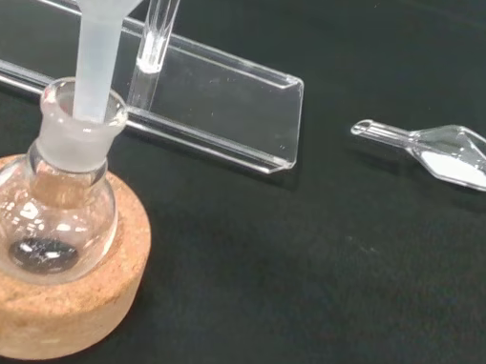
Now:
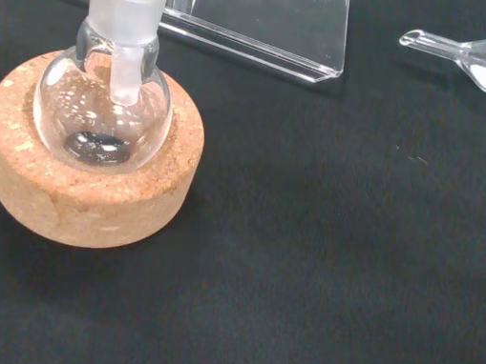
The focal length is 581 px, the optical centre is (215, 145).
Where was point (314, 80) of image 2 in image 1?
[268, 171]
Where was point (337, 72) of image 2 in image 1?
[290, 164]
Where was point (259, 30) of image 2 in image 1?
[214, 122]
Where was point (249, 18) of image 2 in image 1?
[205, 111]
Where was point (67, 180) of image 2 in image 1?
[5, 294]
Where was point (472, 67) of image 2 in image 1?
[423, 154]
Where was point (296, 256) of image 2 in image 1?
[245, 359]
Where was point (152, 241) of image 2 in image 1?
[97, 349]
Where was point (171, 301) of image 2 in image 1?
out of view
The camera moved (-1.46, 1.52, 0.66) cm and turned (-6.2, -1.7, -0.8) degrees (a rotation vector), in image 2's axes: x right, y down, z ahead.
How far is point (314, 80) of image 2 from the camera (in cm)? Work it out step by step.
Same point in image 1: (268, 171)
Lens distortion: small
With the camera's turn undone = (268, 171) rotated by (6.2, 1.7, 0.8) degrees = (286, 109)
Disparity in y = 109 - 80 = 29 px
Pixels from centre = 109 - 145 = -36 px
Depth = (focal length * move down - pixels from centre * move ahead) / disparity = (581 * 1.52 - (-36) * 0.66) / 29 = (883.12 - (-23.76)) / 29 = 906.88 / 29 = 31.3 cm
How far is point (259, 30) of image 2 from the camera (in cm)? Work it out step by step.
Same point in image 1: (214, 122)
Lens distortion: small
With the camera's turn undone = (214, 122) rotated by (6.2, 1.7, 0.8) degrees = (232, 59)
Disparity in y = 59 - 30 = 29 px
Pixels from centre = 59 - 145 = -86 px
Depth = (focal length * move down - pixels from centre * move ahead) / disparity = (581 * 1.52 - (-86) * 0.66) / 29 = (883.12 - (-56.76)) / 29 = 939.88 / 29 = 32.4 cm
